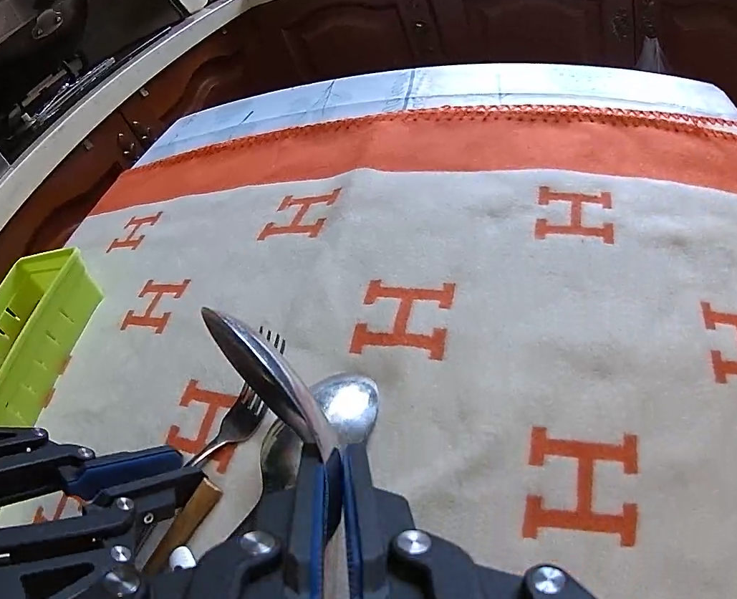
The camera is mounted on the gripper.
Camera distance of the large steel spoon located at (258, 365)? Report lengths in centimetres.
The depth is 12 cm.
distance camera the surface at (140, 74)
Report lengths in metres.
0.52 m or so.
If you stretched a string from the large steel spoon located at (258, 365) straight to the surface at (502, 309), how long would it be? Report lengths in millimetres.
It's about 123 mm.
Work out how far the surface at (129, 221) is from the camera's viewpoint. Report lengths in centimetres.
I'd estimate 37 cm.
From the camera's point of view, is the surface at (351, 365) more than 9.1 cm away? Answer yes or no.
Yes
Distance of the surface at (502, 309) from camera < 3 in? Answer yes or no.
No
